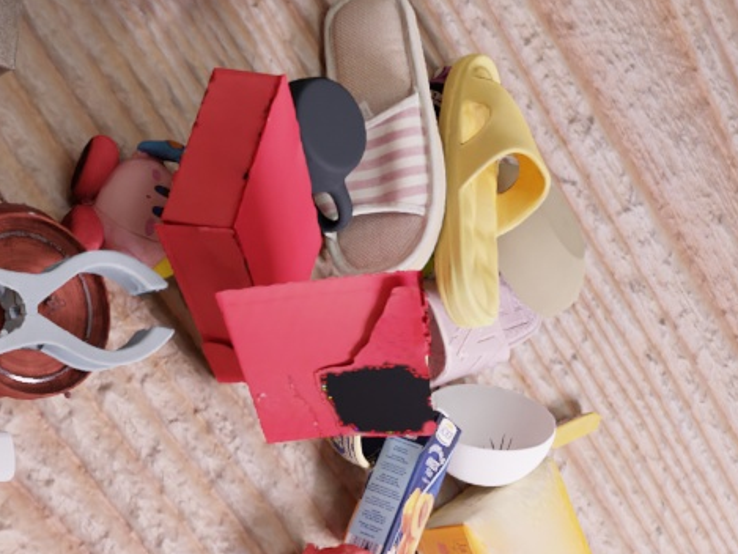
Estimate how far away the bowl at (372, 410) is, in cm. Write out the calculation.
Edges: (323, 387), (430, 387)
Physical size: about 8.5 cm
Size in the image = 430 - 323 = 107 px
Focal length: about 1440 px
Distance = focal length * physical size / size in the image = 1440 * 8.5 / 107 = 114.4 cm
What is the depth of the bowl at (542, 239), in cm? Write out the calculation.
Edges: (575, 212), (508, 290)
Physical size: about 9.4 cm
Size in the image = sqrt((575 - 508)^2 + (290 - 212)^2) = 103 px
Distance = focal length * physical size / size in the image = 1440 * 9.4 / 103 = 131.4 cm
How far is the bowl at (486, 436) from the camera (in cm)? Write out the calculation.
Edges: (434, 409), (547, 409)
Physical size: about 9.7 cm
Size in the image = 547 - 434 = 113 px
Distance = focal length * physical size / size in the image = 1440 * 9.7 / 113 = 123.6 cm
